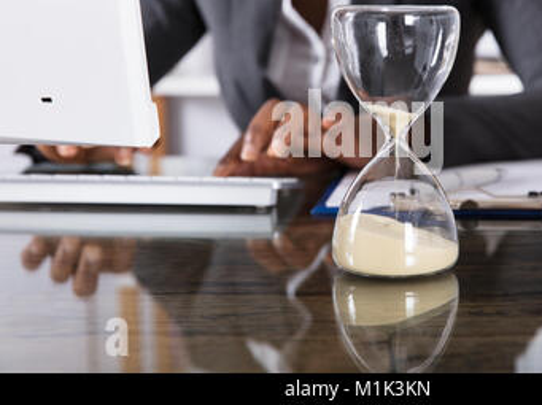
### Estimate the camera's range to the hourglass. No need to be exact.
Depth: 28 inches.

### What would a ruler say the hourglass is, lengthwise? No need to be exact.
I'd guess 6 inches.

